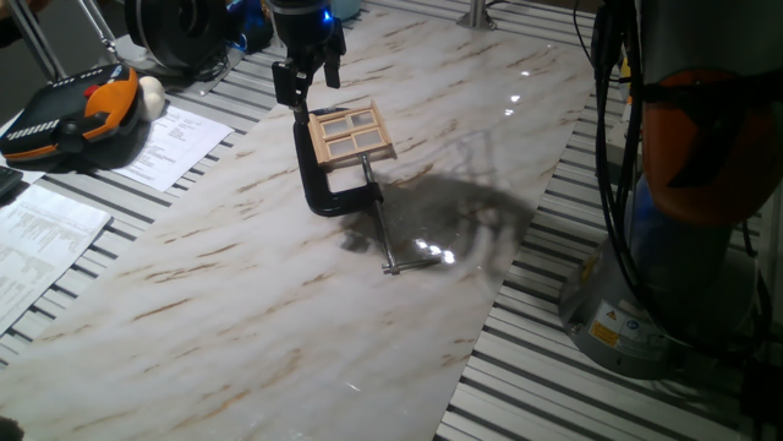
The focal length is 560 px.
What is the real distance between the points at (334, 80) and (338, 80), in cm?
0.6
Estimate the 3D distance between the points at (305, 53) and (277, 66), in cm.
4.4
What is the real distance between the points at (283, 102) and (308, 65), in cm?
6.0
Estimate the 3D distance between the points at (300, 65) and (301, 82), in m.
0.027
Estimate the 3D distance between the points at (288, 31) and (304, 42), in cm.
2.4
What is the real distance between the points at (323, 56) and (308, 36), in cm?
7.4
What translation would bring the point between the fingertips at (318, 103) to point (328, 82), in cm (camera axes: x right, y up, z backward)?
1.2, 3.7, -2.3
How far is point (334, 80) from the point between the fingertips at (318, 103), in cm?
4.6
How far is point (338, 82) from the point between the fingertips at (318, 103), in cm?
4.6
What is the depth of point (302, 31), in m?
0.711
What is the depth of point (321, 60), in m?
0.788
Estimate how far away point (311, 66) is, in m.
0.759
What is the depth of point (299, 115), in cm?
79.3
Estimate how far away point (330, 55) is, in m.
0.797
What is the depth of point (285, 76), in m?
0.730
